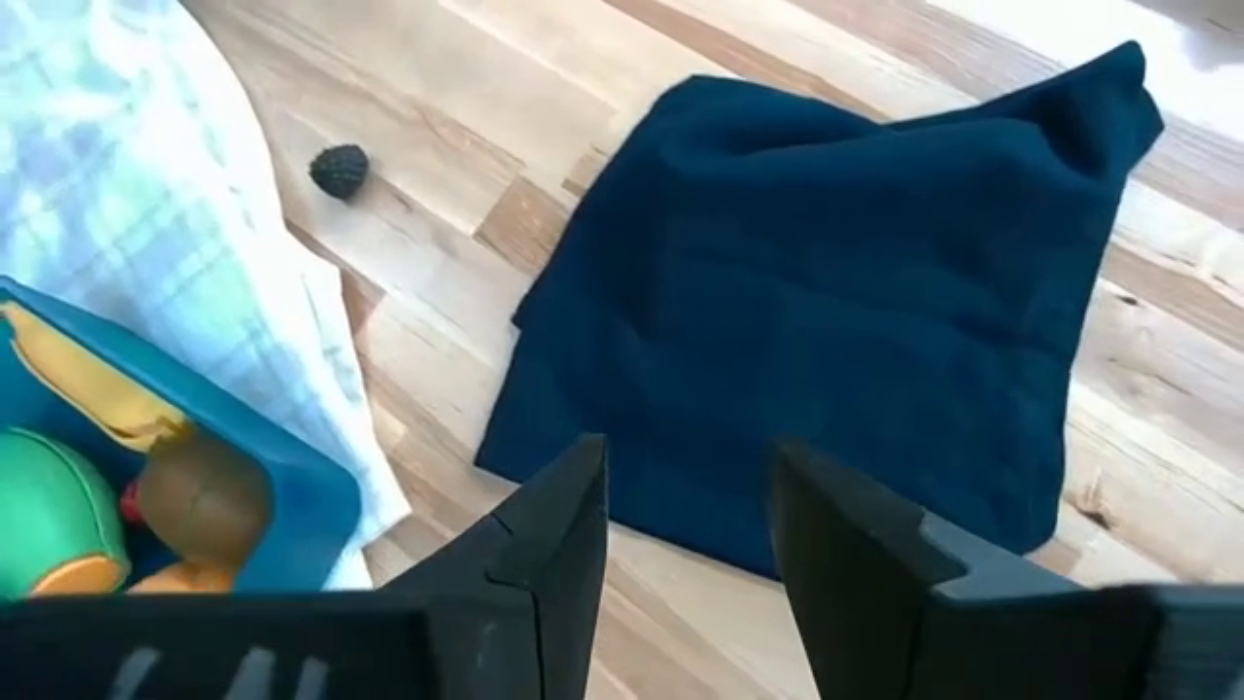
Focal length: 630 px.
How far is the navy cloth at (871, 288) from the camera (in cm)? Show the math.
Real span ≈ 21.6 cm
Edge pixels: (576, 209), (1077, 344)
Span in the image = √((1077 − 576)² + (344 − 209)²) = 519 px
Distance from the camera = focal length × real span ÷ span in the image = 630 × 21.6 ÷ 519 = 26.2 cm
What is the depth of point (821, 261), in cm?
25.7
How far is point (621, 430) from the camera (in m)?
0.266
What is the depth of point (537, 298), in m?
0.282
